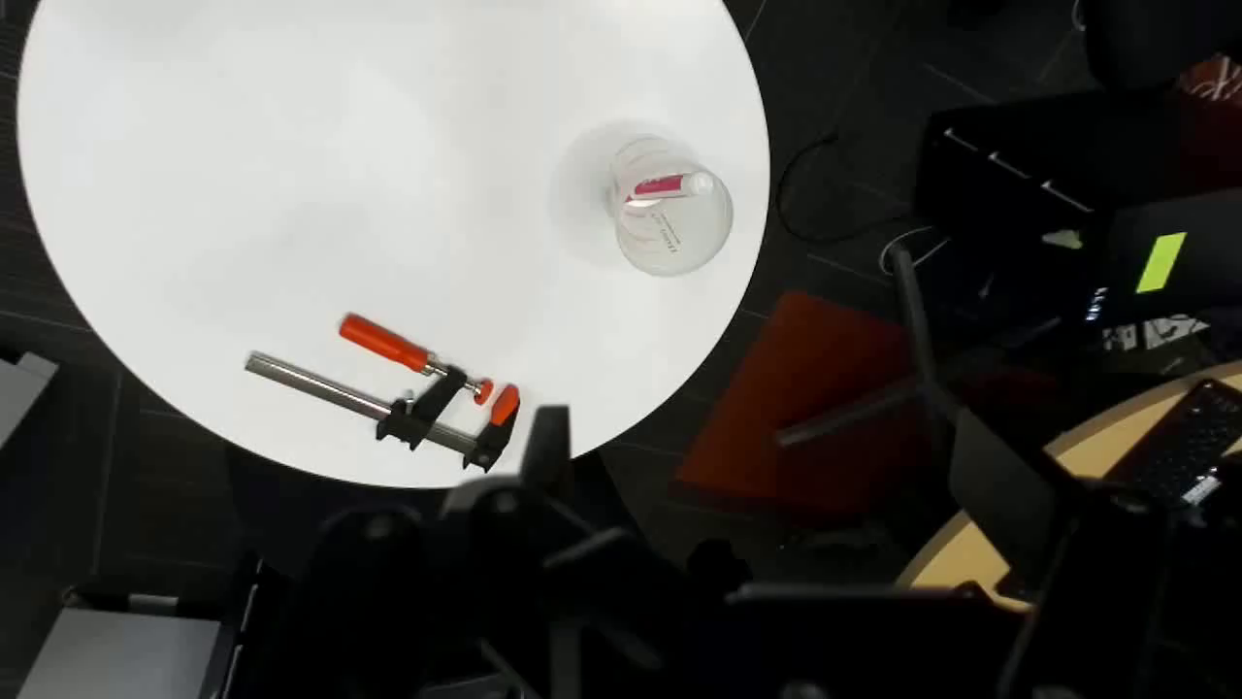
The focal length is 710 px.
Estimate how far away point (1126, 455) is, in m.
1.03
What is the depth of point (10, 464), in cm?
141.9
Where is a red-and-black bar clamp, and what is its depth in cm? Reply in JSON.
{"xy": [411, 424], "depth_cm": 70.5}
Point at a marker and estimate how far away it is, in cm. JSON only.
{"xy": [661, 187], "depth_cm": 56.1}
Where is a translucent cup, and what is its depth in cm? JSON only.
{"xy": [678, 234], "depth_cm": 59.8}
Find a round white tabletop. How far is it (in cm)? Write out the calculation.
Location: (291, 193)
Opposite edges: (44, 244), (760, 244)
Size in the image = 760 − 44 = 716 px
True size ≈ 60.4 cm
Depth = focal length × true size ÷ size in the image = 710 × 60.4 ÷ 716 = 59.9 cm
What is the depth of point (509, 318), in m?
0.69
